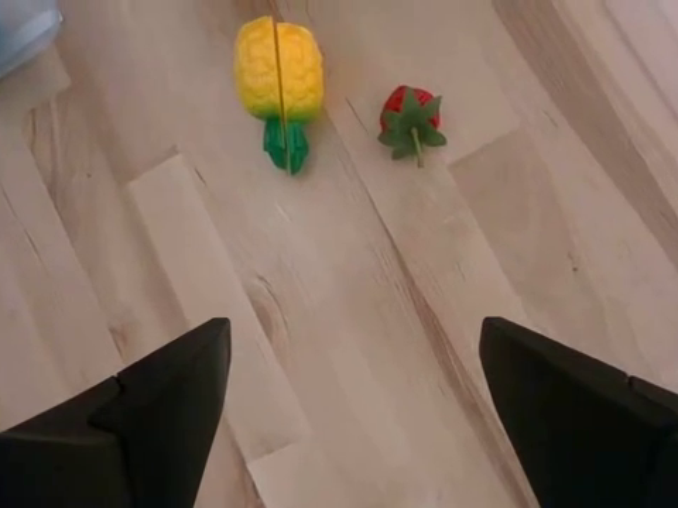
<question>In the camera's image, would moving the pineapple at [277, 78] straight to the right head it toward the small strawberry at [410, 117]?</question>
<answer>Yes</answer>
<question>Keeping the pineapple at [277, 78] visible while masking the small strawberry at [410, 117], from which side of the image should a card slide in: left or right?</question>
<answer>Right</answer>
